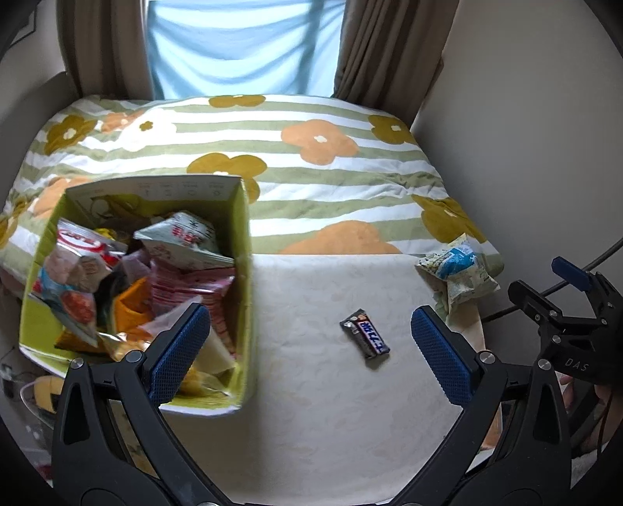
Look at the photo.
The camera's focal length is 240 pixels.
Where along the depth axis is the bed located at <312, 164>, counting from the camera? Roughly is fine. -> About 79 cm.
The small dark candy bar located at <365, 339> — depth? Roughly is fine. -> About 30 cm.
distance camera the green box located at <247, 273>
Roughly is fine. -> About 21 cm.
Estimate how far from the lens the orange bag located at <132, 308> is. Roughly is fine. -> About 21 cm.
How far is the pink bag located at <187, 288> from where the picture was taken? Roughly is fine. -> About 24 cm.
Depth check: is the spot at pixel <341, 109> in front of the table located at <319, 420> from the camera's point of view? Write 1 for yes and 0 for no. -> 0
